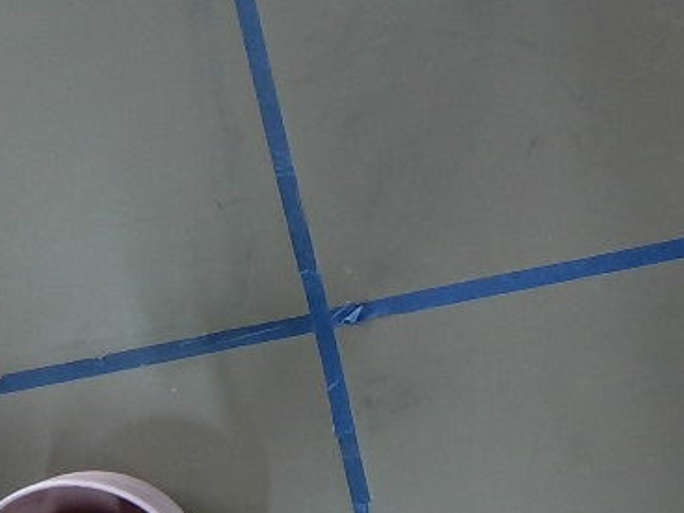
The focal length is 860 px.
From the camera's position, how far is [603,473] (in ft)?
1.429

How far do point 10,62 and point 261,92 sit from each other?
0.413 ft

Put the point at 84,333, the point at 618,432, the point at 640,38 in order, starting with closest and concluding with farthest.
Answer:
the point at 640,38
the point at 618,432
the point at 84,333

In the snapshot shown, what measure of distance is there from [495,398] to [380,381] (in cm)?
6.0

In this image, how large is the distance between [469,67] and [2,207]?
0.246 metres

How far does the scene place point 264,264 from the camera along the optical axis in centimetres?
44.5

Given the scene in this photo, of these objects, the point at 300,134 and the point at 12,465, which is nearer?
the point at 300,134

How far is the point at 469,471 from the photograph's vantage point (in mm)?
445

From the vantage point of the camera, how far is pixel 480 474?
44.4 centimetres

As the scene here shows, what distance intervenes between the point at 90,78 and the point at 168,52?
0.136ft

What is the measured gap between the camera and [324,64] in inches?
16.81

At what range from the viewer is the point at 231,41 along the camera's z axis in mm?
432

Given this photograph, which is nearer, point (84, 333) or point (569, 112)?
point (569, 112)

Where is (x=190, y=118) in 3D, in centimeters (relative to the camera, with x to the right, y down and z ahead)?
(-7.4, -6.8, 43.9)

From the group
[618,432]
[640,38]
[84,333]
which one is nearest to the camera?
[640,38]

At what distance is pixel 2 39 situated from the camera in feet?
1.464

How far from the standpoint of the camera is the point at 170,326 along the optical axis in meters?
0.456

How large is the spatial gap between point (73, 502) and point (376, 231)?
0.208 meters

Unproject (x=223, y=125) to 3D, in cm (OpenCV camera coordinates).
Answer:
(-5.8, -6.5, 43.8)

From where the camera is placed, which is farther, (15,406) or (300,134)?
(15,406)

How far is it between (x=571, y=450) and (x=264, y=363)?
6.52 inches

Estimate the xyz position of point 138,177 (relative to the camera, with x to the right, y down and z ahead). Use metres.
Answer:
(-0.102, -0.039, 0.447)

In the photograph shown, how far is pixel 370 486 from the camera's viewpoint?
45.4cm
